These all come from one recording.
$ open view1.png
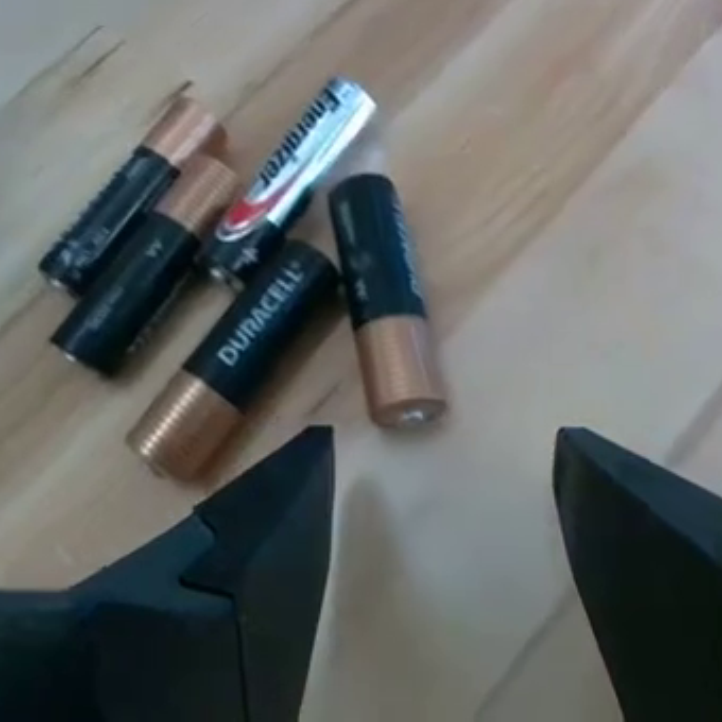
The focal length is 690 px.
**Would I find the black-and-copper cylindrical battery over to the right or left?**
left

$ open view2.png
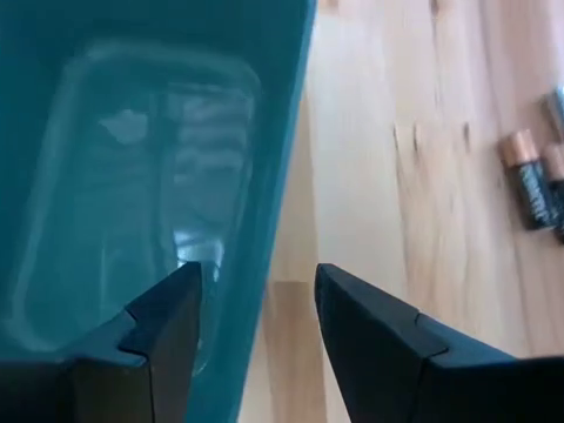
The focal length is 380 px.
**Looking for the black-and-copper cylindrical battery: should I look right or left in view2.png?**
right

